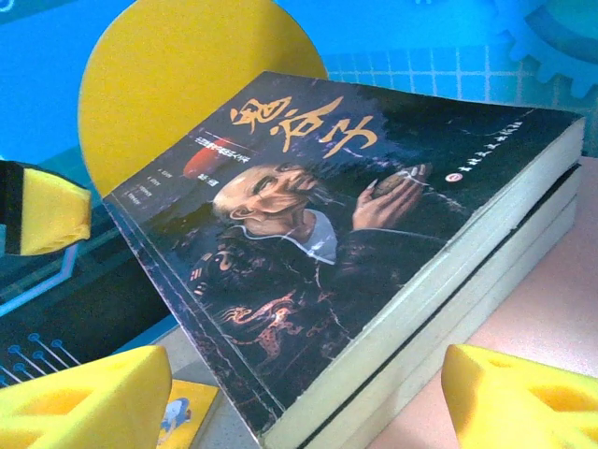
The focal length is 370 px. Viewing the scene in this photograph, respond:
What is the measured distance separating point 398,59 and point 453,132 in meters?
0.422

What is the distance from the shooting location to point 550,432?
0.180ft

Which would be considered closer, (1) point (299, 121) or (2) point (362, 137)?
(2) point (362, 137)

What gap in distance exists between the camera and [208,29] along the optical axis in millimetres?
239

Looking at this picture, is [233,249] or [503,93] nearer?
[233,249]

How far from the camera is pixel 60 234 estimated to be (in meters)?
0.229

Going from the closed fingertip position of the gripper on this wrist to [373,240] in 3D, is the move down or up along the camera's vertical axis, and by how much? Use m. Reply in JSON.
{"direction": "up", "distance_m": 0.030}

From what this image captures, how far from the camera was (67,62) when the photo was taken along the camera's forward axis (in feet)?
1.920

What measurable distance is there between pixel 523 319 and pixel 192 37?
9.45 inches

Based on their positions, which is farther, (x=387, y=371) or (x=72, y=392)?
(x=387, y=371)

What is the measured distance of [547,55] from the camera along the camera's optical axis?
0.360 metres

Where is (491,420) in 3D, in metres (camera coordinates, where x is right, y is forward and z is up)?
(0.037, 0.071, -0.038)

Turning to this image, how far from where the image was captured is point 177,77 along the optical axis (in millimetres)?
237

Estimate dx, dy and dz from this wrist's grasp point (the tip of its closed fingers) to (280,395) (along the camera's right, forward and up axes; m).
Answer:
(-0.007, 0.002, -0.009)

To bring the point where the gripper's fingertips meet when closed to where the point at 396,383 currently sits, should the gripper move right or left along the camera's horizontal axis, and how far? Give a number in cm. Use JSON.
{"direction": "right", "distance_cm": 2.9}

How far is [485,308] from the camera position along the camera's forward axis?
13.1 centimetres

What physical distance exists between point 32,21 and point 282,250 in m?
0.655

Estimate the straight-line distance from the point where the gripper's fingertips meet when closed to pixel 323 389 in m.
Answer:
0.010

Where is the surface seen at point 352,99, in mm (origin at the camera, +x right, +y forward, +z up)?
(28, 197, 69)

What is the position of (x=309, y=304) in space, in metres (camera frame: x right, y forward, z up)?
(0.003, 0.113, -0.023)

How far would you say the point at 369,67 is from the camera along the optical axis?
56.1cm

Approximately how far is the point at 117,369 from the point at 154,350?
1.0cm

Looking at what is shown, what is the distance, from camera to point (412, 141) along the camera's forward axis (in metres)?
0.152

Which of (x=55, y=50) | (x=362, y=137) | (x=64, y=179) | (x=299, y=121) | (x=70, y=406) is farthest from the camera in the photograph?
(x=55, y=50)

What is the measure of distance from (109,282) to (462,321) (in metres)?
0.766

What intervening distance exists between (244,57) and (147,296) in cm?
67.7

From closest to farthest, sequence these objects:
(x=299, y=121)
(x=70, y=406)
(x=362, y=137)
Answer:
(x=70, y=406), (x=362, y=137), (x=299, y=121)
